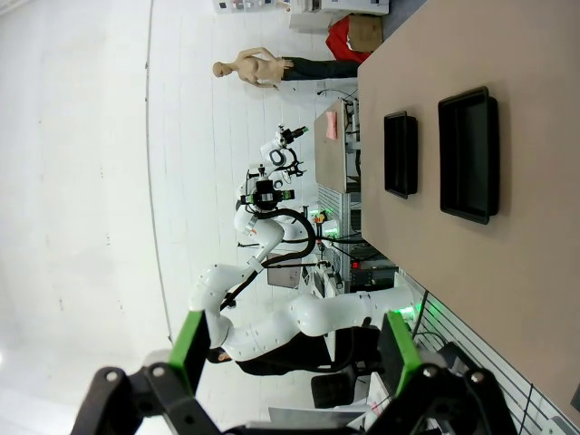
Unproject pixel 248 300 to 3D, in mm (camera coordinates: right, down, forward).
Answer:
(-450, 800, 3454)

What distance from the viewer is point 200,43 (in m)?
3.32

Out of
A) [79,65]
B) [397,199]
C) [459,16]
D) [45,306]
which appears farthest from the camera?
[45,306]

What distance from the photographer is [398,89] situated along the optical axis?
710 millimetres

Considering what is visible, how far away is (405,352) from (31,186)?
4624 millimetres

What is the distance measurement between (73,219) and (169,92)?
195.1 centimetres

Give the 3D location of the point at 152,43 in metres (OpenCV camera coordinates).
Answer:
(-1.658, -2.211, 3.227)

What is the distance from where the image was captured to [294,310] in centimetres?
98.9

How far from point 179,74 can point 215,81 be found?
44.0 cm

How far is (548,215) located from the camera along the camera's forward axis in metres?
0.30

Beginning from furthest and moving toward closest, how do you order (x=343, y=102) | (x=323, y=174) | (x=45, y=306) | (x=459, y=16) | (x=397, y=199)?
(x=45, y=306)
(x=323, y=174)
(x=343, y=102)
(x=397, y=199)
(x=459, y=16)

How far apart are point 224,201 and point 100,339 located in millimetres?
2557

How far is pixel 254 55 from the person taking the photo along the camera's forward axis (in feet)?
10.01

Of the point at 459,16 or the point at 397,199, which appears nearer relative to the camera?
the point at 459,16

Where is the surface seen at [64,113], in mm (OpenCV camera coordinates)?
(-2788, -1403, 3148)

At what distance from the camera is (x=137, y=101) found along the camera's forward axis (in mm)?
3305

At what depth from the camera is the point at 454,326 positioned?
0.74m

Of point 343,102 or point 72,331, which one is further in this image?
point 72,331

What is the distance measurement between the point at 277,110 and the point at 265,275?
73.94 inches

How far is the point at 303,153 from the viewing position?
3.62m

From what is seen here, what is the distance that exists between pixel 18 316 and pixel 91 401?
5.33 m

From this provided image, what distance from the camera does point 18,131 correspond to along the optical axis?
9.990 ft

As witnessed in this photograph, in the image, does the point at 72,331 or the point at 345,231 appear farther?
the point at 72,331
